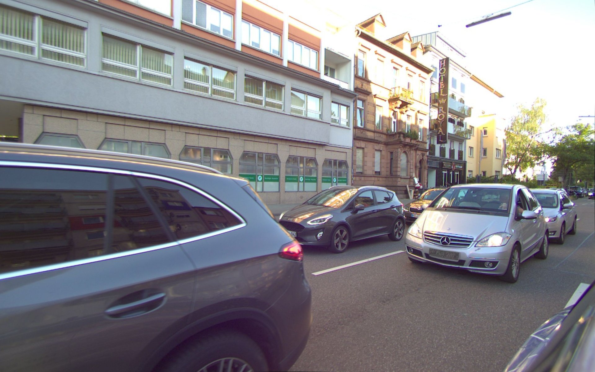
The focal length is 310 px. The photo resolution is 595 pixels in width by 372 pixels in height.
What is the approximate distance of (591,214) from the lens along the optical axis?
1626 centimetres

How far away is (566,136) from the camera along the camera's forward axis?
130 feet

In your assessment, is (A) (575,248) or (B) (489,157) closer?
(A) (575,248)

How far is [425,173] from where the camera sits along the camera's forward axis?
3237 centimetres

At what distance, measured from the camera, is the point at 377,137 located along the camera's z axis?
2621 centimetres

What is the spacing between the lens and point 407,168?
2816 centimetres

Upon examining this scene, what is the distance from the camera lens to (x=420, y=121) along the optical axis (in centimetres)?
3265

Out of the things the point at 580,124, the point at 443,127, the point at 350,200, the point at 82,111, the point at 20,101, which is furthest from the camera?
the point at 580,124

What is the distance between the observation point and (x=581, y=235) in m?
9.74

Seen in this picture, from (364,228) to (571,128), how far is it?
47270 millimetres

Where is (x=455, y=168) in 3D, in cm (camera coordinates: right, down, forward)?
(1976, -159, 3752)

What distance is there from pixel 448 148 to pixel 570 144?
20.4 metres

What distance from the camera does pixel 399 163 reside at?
26675mm

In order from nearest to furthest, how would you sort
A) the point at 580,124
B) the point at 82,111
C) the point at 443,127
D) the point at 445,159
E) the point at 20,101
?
the point at 20,101, the point at 82,111, the point at 443,127, the point at 445,159, the point at 580,124

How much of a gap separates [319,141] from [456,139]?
24689mm

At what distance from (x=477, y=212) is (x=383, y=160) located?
2238cm

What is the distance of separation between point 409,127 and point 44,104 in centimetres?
2753

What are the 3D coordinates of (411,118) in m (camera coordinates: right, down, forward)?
(11.69, -6.09, 30.56)

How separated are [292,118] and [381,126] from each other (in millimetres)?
11028

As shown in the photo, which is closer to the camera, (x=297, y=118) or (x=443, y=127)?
(x=297, y=118)

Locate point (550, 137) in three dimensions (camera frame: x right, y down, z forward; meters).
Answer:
(36.21, -6.15, 43.35)

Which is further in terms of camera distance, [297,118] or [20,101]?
[297,118]

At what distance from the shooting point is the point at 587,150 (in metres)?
40.3
